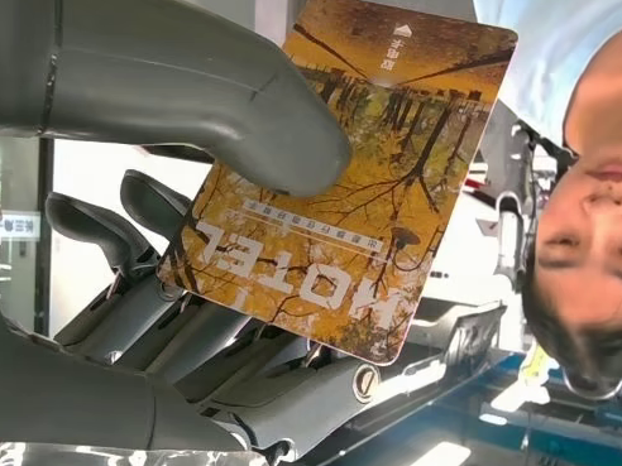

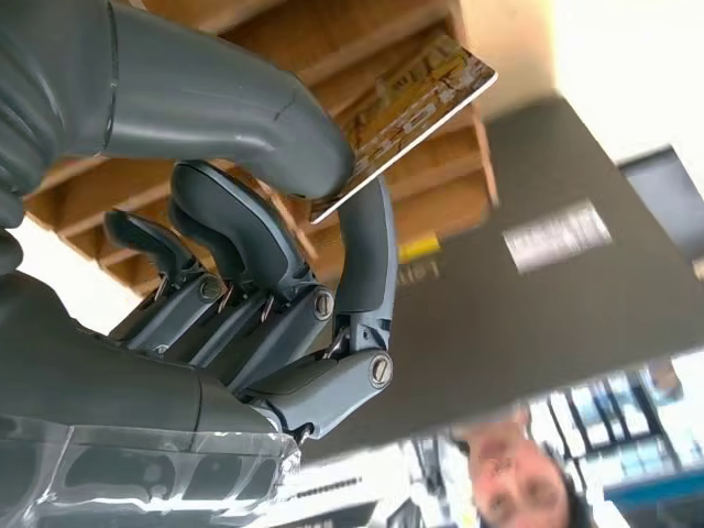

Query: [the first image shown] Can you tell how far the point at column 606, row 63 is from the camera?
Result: 55.1 centimeters.
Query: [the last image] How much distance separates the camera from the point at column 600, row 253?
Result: 30.7 centimeters.
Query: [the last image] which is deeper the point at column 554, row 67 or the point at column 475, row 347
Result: The point at column 554, row 67.
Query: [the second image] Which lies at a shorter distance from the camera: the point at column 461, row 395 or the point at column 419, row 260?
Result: The point at column 461, row 395.
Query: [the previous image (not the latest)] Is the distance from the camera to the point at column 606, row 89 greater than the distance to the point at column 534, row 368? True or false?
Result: False.
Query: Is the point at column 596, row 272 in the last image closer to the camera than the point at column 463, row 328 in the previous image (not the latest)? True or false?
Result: True.
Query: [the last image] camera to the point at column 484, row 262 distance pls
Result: 33.8 centimeters.
